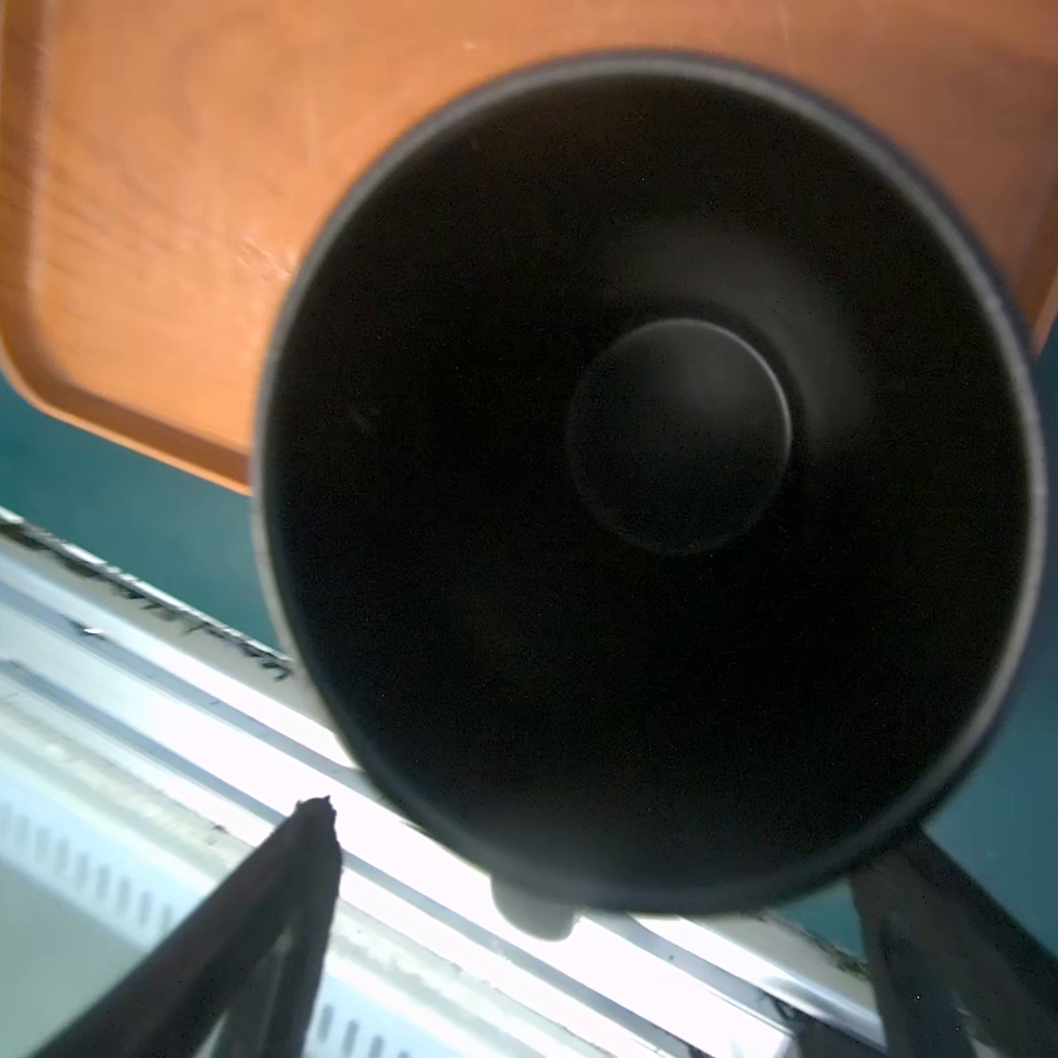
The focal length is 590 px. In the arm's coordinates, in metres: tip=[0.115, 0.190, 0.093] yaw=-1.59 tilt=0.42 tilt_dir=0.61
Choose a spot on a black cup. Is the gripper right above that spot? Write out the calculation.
Black cup: at (644, 477)
Where the gripper would land: (647, 634)
Gap right in the image ≈ 0.001 m
Gap up in the image ≈ 0.045 m
Image right, in the arm's axes = (cos(yaw), sin(yaw)) = (cos(-1.59), sin(-1.59)) = (-0.019, -1.000)
Image up, in the arm's axes = (-sin(yaw), cos(yaw)) = (1.000, -0.019)
Move = gap right * image right + gap up * image up = 0.001 * (-0.019, -1.000) + 0.045 * (1.000, -0.019) = (0.045, -0.002) m
Goal = tip + move = (0.115, 0.190) + (0.045, -0.002) = (0.160, 0.188) m
Length of the move = sqrt(0.045^2 + (-0.002)^2) = 0.045 m
Lined up (within 0.02 m)? 0.045 >= 0.02, so no
